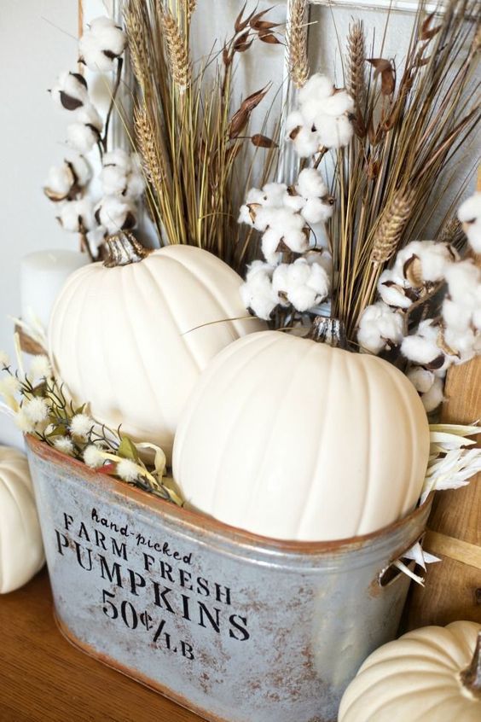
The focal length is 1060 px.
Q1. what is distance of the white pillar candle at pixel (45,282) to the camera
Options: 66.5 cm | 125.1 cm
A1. 125.1 cm

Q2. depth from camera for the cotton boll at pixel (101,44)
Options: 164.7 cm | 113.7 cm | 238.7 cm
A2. 113.7 cm

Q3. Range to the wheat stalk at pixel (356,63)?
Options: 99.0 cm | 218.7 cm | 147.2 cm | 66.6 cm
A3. 99.0 cm

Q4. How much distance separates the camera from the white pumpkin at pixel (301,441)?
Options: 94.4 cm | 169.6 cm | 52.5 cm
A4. 94.4 cm

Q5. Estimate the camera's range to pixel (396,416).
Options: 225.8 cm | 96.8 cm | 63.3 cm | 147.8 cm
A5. 96.8 cm

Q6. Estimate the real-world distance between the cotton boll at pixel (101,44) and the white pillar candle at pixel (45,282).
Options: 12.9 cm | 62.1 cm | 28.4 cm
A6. 28.4 cm

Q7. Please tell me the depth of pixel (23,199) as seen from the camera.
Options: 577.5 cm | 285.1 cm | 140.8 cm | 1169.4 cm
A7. 140.8 cm

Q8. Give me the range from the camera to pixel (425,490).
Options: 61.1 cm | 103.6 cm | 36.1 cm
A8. 103.6 cm

